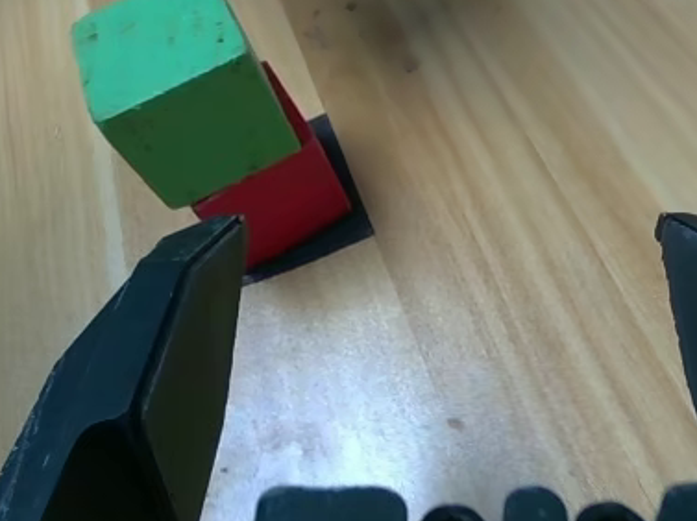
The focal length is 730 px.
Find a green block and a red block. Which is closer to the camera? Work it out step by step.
Green block: at (178, 93), depth ≈ 17.7 cm
Red block: at (294, 198), depth ≈ 22.1 cm
Compare the depths: 17.7 < 22.1
Closer to the camera: green block
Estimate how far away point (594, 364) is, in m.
0.195
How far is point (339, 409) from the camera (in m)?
0.204
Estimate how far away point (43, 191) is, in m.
0.272
